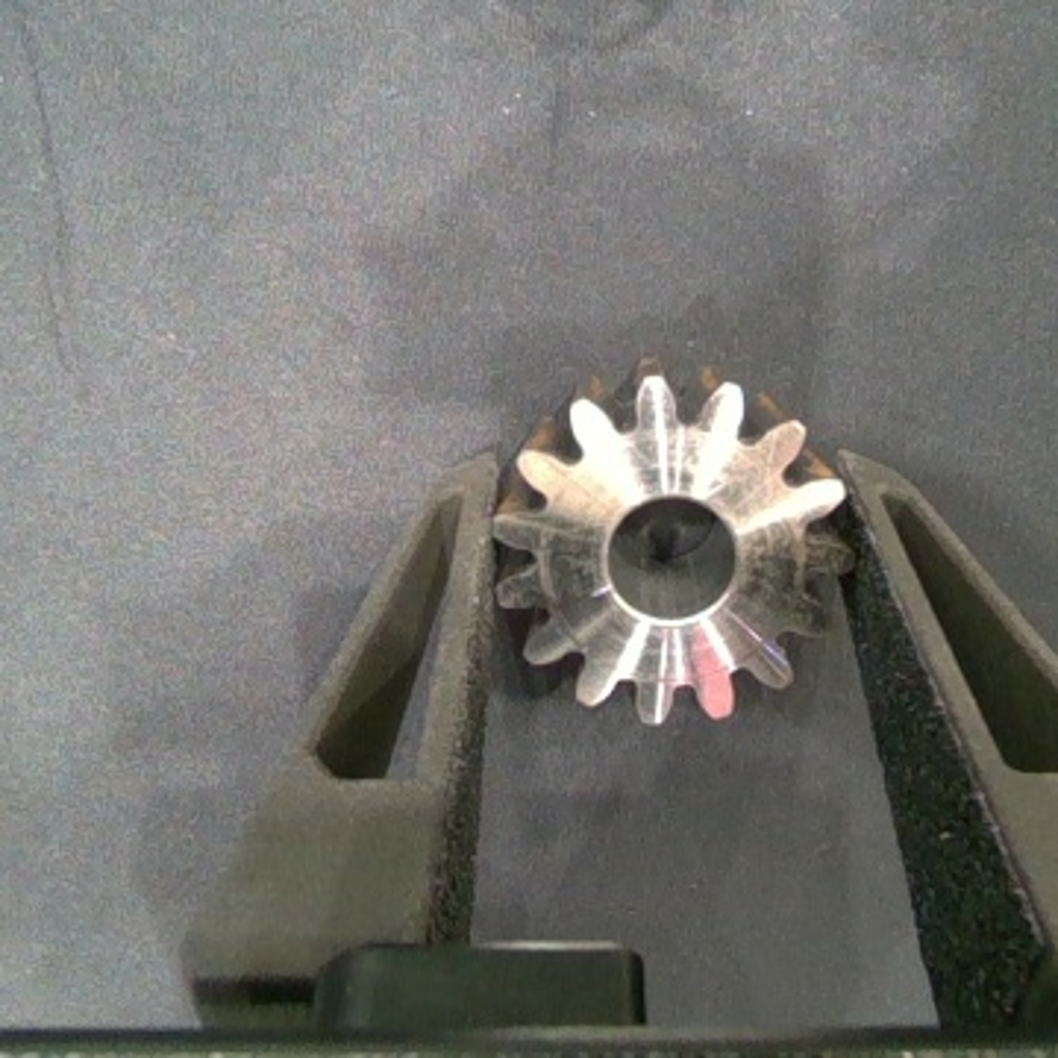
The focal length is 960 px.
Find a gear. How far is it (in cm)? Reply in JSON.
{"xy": [662, 530], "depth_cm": 11.9}
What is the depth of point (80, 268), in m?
0.131
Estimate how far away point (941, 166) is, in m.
0.120
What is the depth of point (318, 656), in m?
0.144
